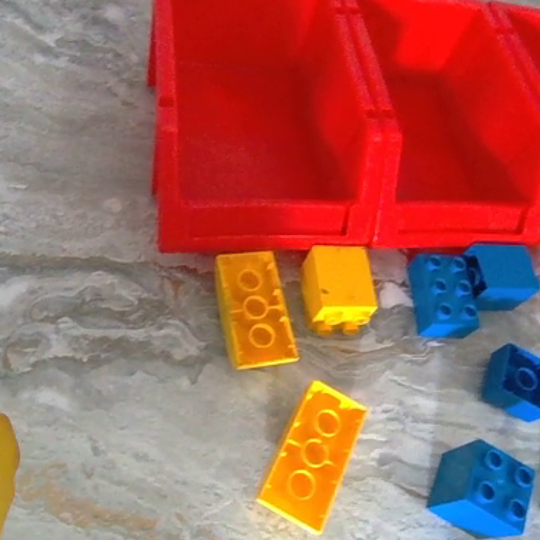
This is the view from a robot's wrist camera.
Which side edge of the image is the yellow brick at (251,297) not nearer to than the blue lego at (440,287), left or right?
Right
If the picture were rotated 90 degrees clockwise, would the studs-up blue brick at (482,486) appear below or above the yellow brick at (251,297)?
Below
Suppose the picture is drawn on a screen starting at its bottom row. Which shows up first, the yellow brick at (251,297) or the studs-up blue brick at (482,486)?
The studs-up blue brick
If every pixel's y were replaced by height minus y, which side would the studs-up blue brick at (482,486) land on, left or right?
Right
Does a rightward nudge carry the blue lego at (440,287) away from the centre or toward the centre of the image?
Away from the centre
